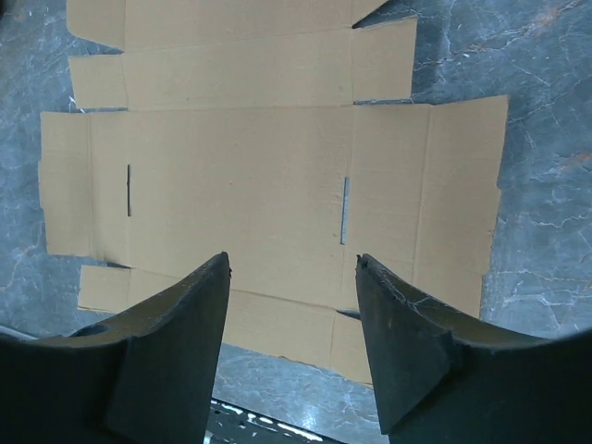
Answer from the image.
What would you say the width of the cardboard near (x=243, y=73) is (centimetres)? roughly 6.0 centimetres
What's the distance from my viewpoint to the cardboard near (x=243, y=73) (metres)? roughly 0.336 metres
